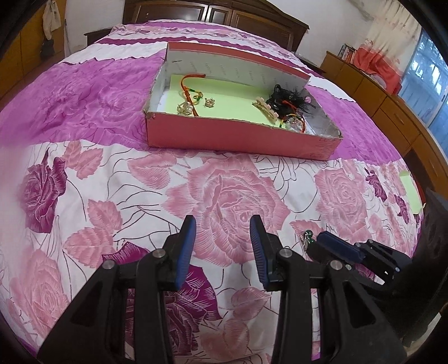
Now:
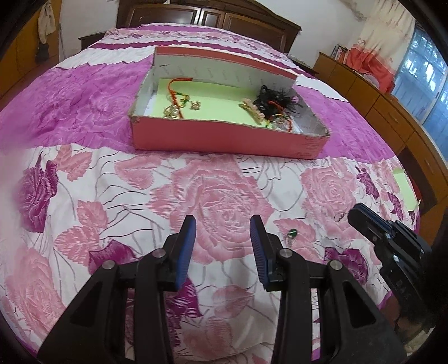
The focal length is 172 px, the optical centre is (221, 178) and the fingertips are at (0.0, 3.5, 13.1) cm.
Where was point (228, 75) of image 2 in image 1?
[241, 73]
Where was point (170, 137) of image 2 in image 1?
[186, 135]
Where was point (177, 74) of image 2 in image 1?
[190, 71]
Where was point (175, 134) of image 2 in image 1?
[191, 132]
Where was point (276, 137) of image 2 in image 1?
[290, 137]
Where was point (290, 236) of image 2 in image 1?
[308, 237]
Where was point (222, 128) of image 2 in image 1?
[237, 126]
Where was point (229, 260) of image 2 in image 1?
[247, 262]
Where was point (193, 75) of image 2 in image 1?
[205, 72]
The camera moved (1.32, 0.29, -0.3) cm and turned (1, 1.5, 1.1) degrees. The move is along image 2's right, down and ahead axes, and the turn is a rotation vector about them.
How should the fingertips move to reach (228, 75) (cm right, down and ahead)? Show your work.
Match in image 1: (241, 73)
Lens distortion: too large to triangulate
Depth by eye ≈ 26.8 cm
Right of the camera ≈ 1.2 cm
Down from the camera ≈ -18.4 cm
Offset = (right, down, depth) − fingertips = (1.2, -18.4, 26.8) − (0.0, 3.5, 13.1) = (1.2, -21.9, 13.7) cm
Would closing now pinch that exact spot? no
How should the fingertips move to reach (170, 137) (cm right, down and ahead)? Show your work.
Match in image 1: (186, 135)
Lens distortion: too large to triangulate
Depth by eye ≈ 16.9 cm
Right of the camera ≈ -5.3 cm
Down from the camera ≈ -4.3 cm
Offset = (right, down, depth) − fingertips = (-5.3, -4.3, 16.9) − (0.0, 3.5, 13.1) = (-5.3, -7.8, 3.8) cm
Would closing now pinch that exact spot? no
